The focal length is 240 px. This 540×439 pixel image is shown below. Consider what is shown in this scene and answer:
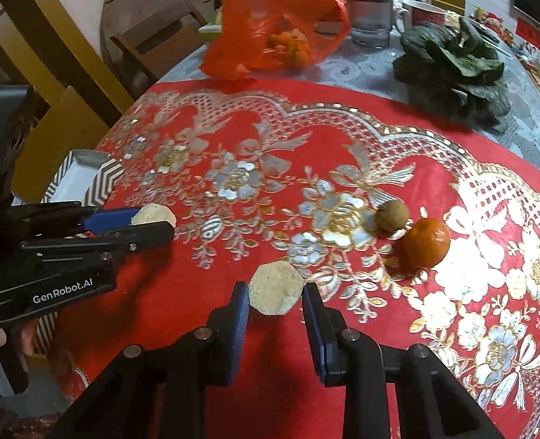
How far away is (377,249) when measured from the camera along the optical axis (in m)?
0.16

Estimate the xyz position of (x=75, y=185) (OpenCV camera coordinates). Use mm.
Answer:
(-379, -70, 339)

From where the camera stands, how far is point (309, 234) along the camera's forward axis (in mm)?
180

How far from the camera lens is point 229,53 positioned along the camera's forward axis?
0.922ft

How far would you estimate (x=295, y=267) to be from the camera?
0.17 meters

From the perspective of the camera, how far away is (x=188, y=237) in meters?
0.21

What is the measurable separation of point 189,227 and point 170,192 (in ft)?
0.18

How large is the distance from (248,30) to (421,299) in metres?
0.30

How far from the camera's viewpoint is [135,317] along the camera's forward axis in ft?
0.61

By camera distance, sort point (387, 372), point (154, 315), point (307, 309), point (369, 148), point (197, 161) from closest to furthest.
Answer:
point (387, 372) → point (307, 309) → point (154, 315) → point (369, 148) → point (197, 161)

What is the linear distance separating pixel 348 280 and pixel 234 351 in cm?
10.8

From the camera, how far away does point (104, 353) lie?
175mm

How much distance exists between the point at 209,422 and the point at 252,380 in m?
0.06

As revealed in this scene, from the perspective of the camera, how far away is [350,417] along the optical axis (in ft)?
0.13

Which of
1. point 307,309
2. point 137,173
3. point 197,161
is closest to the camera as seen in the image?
point 307,309

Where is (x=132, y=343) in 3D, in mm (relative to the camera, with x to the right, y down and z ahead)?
(-133, 117, 175)

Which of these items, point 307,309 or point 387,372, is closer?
point 387,372

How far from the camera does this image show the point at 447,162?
174mm

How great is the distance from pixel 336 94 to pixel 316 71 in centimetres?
8.3

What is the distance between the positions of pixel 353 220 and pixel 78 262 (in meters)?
0.18

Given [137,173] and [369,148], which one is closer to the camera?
[369,148]

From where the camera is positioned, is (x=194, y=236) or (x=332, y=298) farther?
(x=194, y=236)

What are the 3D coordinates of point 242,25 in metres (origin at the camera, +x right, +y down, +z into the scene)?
(-0.032, -0.221, 0.200)
